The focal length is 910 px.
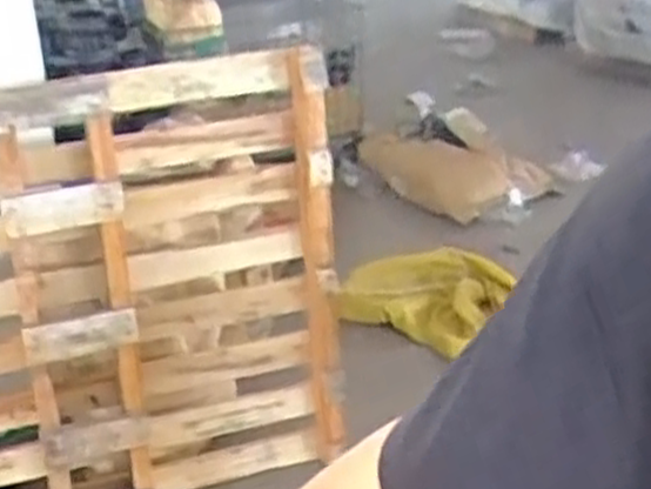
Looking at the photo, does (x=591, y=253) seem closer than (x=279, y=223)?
Yes

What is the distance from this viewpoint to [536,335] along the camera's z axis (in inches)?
13.16

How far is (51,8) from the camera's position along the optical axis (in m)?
2.520

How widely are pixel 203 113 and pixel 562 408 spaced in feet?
6.258

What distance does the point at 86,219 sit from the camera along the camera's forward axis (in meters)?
1.646

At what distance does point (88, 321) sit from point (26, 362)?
0.509ft

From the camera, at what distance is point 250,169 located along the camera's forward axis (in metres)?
1.815

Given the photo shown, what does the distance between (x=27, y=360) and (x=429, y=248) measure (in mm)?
1306

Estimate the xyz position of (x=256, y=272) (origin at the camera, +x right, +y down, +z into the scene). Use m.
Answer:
(-0.143, 0.057, 1.885)

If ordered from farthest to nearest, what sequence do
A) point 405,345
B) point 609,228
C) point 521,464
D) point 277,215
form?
point 405,345, point 277,215, point 521,464, point 609,228

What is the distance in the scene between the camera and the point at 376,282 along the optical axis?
247.9cm

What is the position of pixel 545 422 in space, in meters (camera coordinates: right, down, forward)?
(0.078, 0.064, 0.332)

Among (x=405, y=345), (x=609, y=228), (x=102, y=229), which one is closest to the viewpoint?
(x=609, y=228)

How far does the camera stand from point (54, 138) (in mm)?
1594

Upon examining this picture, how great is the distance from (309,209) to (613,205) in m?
1.431

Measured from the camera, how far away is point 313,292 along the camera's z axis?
1811 millimetres

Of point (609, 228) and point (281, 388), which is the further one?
point (281, 388)

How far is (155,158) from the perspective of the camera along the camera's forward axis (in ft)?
5.606

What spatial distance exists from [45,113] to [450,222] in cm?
152.2

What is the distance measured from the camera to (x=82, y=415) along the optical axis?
5.925 feet

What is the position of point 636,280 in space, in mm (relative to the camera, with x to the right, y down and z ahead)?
(94, 11, 289)

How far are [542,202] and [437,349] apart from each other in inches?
26.20

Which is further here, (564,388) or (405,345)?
(405,345)
